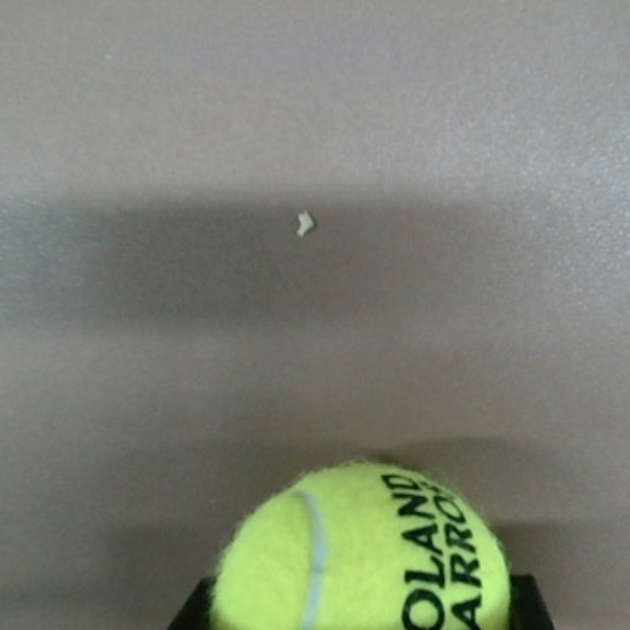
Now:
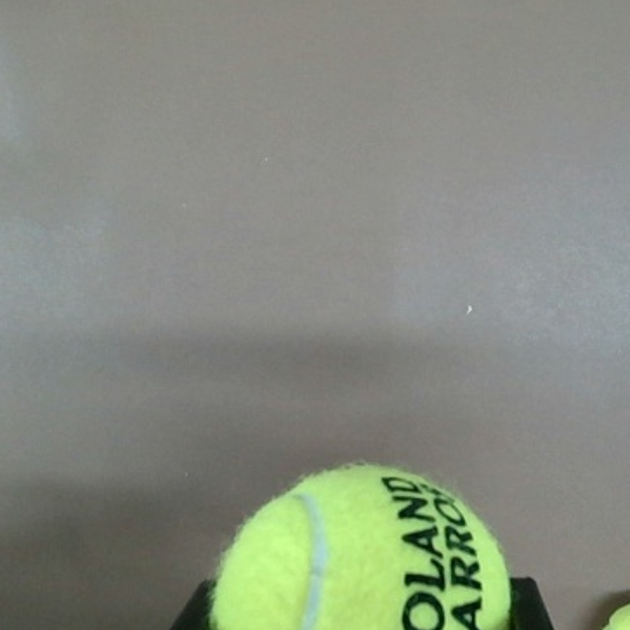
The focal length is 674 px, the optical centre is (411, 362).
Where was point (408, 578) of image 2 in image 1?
moved
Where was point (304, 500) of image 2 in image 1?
moved
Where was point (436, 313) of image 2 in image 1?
[207, 238]
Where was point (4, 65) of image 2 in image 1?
out of view
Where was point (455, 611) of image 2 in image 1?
moved
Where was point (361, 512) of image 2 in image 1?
moved
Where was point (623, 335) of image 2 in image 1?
out of view
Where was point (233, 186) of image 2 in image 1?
out of view
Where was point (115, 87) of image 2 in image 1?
out of view
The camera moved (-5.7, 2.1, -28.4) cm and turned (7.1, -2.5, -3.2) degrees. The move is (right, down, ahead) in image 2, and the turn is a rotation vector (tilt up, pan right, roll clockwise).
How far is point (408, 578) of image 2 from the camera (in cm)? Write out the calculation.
Match in image 1: it moved, so can't triangulate
Depth ≈ 12.1 cm
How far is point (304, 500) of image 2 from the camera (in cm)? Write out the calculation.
Match in image 1: it moved, so can't triangulate
Depth ≈ 13.6 cm
